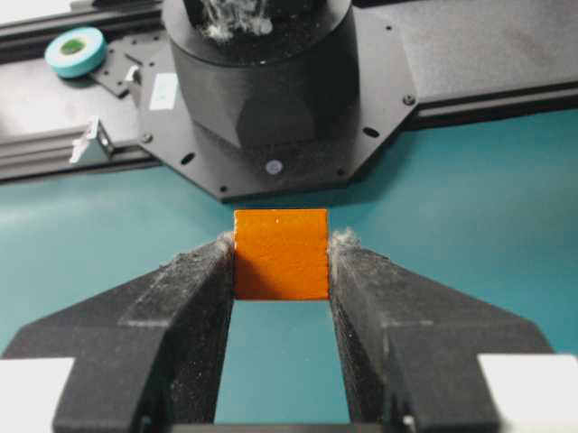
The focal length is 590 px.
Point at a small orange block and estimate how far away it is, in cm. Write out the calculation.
Location: (282, 262)
Opposite edges: (281, 209), (281, 299)
Span in the image = 299 - 209 = 90 px
Actual span: about 2.4 cm
Distance from the camera = focal length * actual span / span in the image = 590 * 2.4 / 90 = 15.7 cm
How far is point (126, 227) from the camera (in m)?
0.36
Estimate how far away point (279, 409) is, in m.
0.29
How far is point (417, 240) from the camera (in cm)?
33.3
